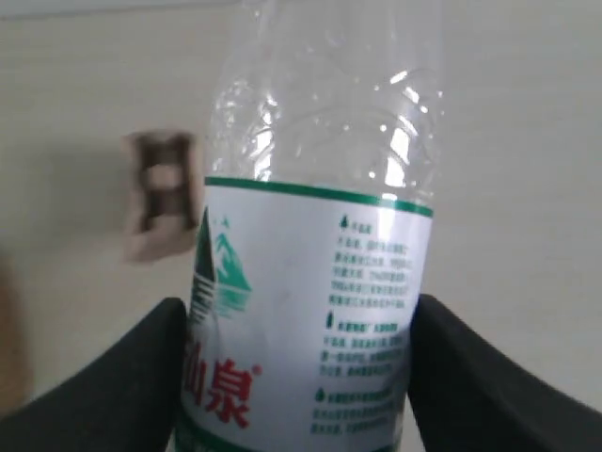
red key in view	No
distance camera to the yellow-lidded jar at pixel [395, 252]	Not in this picture
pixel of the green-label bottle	[314, 282]
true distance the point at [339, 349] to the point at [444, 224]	354 mm
